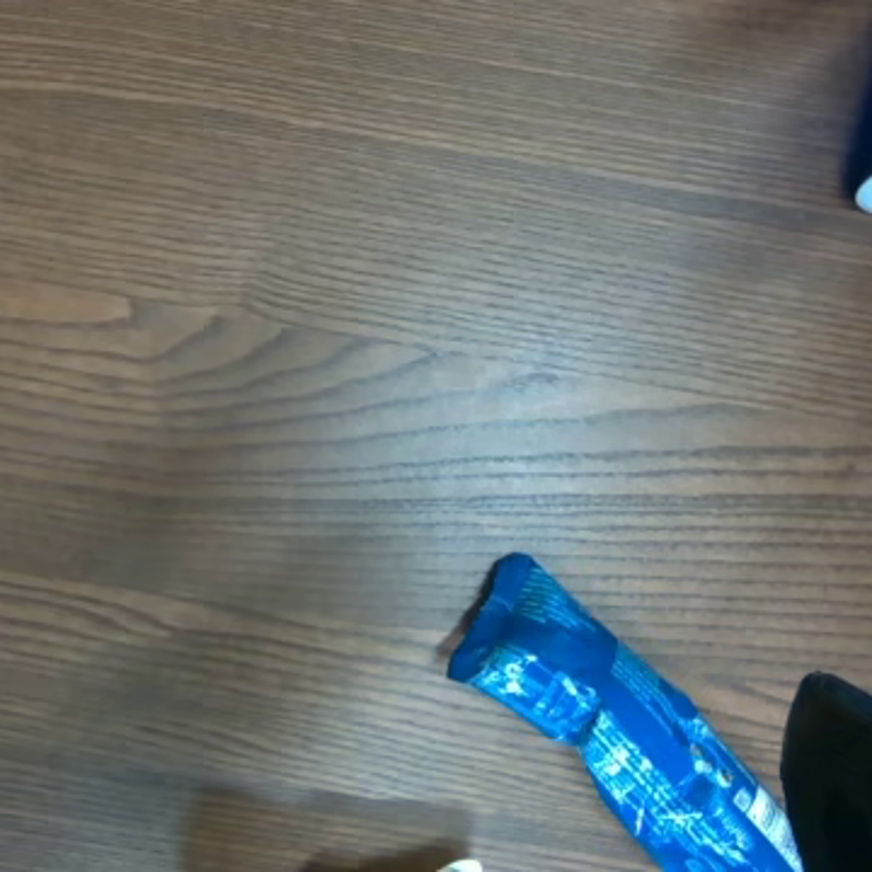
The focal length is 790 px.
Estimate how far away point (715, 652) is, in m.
0.344
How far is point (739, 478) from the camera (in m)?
0.349
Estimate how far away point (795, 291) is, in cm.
35.5
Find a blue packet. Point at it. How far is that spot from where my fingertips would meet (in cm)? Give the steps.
Where the fingertips would meet: at (355, 717), depth ≈ 9.5 cm
Blue packet: at (538, 655), depth ≈ 30.8 cm
Forward = object depth − fingertip depth = 30.8 − 9.5 = 21.3 cm
Right of the fingertips ≈ 7.0 cm
Down from the fingertips ≈ 5.1 cm
Total distance = √(forward² + right² + down²) = √(21.3² + 7.0² + 5.1²) = 23.0 cm
